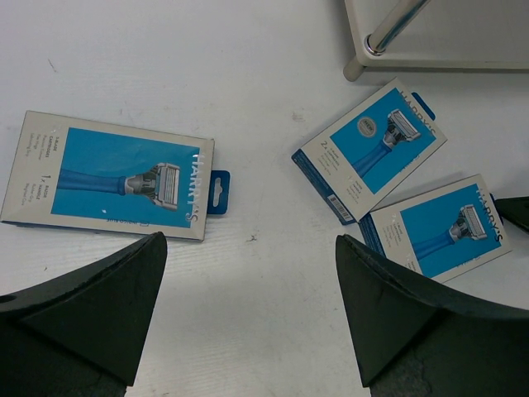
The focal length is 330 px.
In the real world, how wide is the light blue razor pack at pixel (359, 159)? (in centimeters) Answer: 10.9 cm
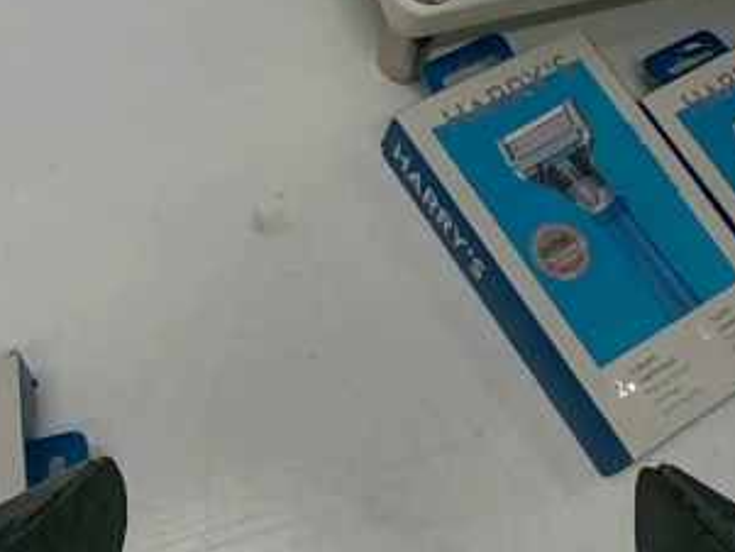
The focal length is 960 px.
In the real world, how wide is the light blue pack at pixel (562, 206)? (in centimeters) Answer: 11.6 cm
